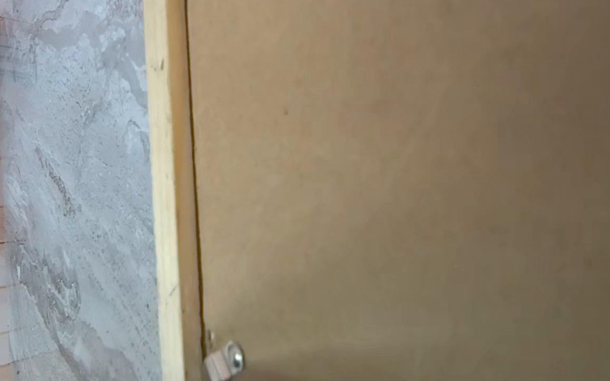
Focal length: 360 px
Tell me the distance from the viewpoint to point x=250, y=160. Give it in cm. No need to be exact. Close to 9 cm.
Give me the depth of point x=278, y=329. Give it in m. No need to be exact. Roughly 0.09 m.
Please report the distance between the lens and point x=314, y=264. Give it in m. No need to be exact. 0.08 m.
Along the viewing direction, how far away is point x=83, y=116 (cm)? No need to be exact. It's 20 cm away.
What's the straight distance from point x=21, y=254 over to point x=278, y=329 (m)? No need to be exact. Straight line: 0.39 m.
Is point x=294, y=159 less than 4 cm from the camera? Nope
